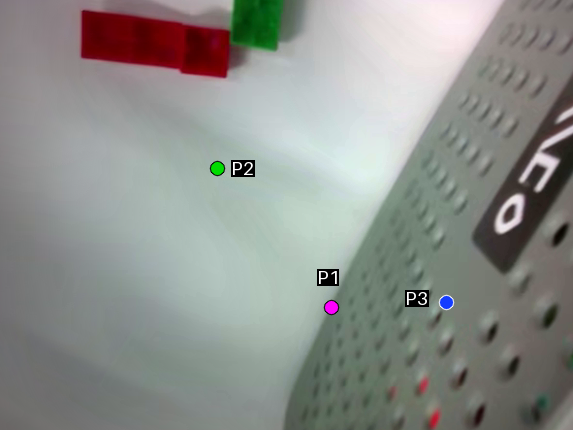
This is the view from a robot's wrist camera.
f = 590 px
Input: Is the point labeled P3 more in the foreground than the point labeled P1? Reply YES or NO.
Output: YES.
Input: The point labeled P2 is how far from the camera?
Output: 22 cm.
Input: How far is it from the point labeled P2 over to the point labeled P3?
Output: 12 cm.
